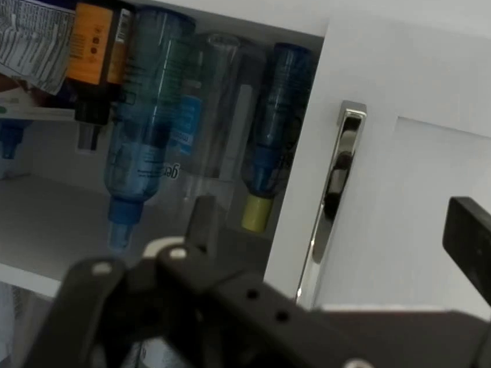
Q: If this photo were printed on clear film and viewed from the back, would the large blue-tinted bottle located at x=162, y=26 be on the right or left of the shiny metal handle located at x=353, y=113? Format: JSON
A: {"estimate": "right"}
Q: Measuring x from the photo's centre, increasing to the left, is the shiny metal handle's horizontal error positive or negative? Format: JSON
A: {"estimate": "negative"}
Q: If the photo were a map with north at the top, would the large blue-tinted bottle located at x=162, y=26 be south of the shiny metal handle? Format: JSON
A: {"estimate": "no"}
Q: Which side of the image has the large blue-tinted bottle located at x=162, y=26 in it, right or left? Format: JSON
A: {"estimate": "left"}
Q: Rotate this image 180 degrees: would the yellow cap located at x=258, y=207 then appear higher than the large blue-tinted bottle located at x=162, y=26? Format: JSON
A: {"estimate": "yes"}
